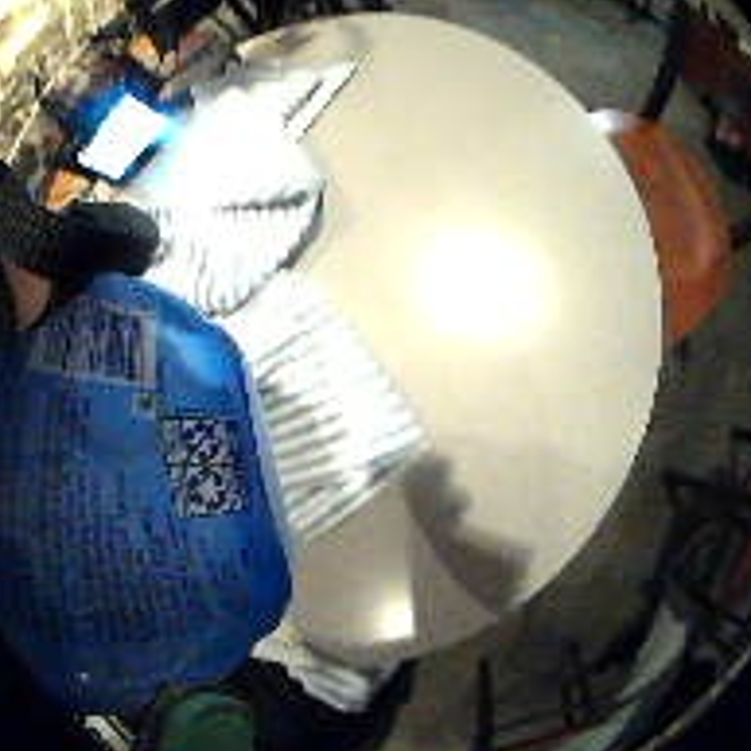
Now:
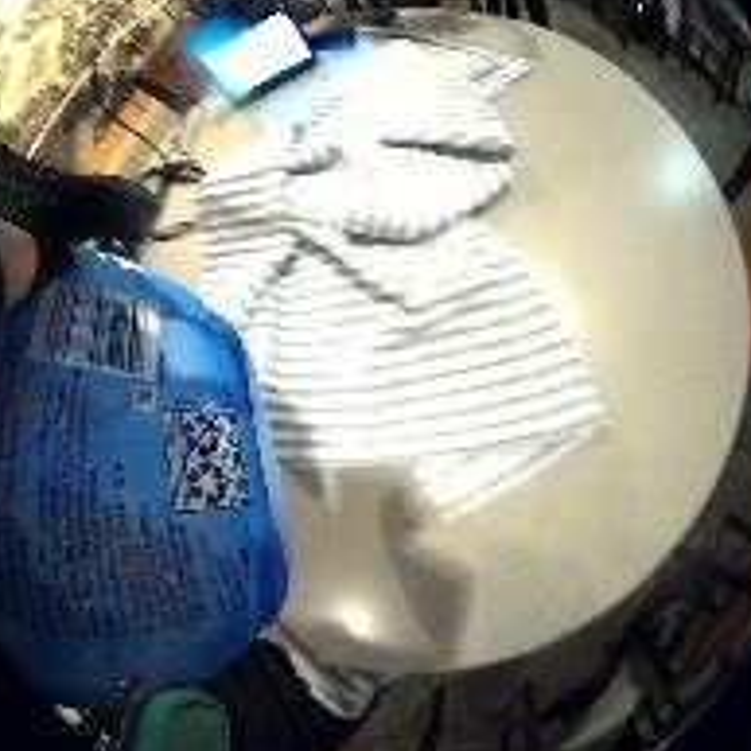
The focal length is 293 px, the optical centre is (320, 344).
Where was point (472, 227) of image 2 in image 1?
[284, 281]
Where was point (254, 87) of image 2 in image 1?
[125, 170]
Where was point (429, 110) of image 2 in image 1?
[247, 166]
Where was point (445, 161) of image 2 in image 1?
[261, 217]
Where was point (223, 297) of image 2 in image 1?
hidden
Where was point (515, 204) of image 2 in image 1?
[327, 240]
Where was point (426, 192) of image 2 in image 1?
[242, 259]
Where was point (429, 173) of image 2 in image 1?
[247, 235]
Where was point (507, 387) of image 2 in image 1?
[330, 425]
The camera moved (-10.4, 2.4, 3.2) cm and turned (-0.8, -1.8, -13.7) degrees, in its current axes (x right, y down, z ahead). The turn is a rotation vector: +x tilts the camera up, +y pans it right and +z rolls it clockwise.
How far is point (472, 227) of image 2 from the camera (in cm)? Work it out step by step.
Match in image 1: (284, 281)
Lens distortion: too large to triangulate
Estimated depth ≈ 16.5 cm
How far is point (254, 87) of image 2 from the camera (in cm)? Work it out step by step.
Match in image 1: (125, 170)
Lens distortion: too large to triangulate
Estimated depth ≈ 29.4 cm
